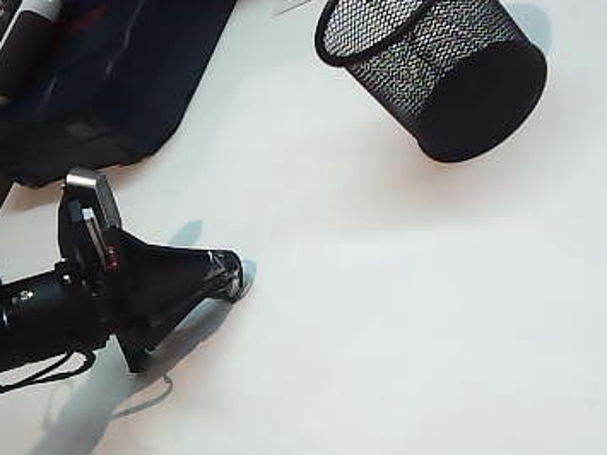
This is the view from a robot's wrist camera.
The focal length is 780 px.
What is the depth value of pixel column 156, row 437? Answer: Around 20.7 inches
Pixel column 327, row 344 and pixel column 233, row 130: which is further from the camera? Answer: Pixel column 233, row 130
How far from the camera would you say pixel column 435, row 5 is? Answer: Around 15.8 inches
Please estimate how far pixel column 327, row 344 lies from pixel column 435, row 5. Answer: Around 7.6 inches
